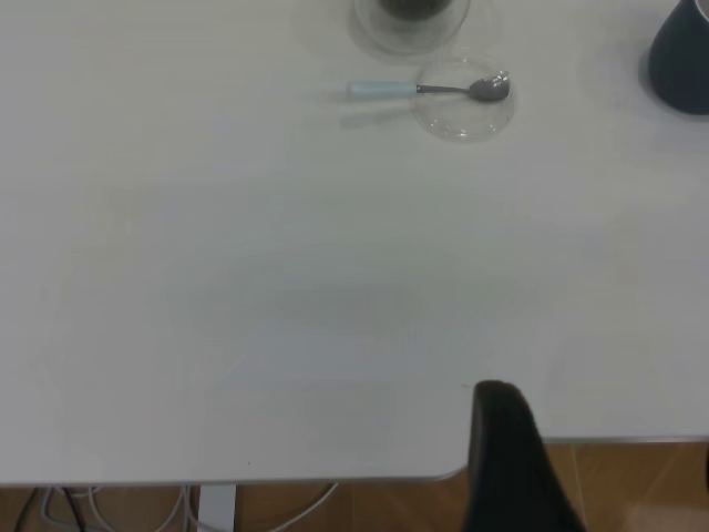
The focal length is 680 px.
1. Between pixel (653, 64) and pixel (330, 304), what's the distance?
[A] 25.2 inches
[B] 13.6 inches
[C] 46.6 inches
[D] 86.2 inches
[B]
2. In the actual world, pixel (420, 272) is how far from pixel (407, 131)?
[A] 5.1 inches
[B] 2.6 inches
[A]
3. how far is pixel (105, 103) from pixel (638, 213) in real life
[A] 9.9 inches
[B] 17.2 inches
[B]
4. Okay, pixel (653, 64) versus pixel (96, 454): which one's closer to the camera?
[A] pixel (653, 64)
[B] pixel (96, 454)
[B]
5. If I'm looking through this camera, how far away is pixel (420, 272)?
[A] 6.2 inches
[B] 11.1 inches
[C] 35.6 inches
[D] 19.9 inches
[D]
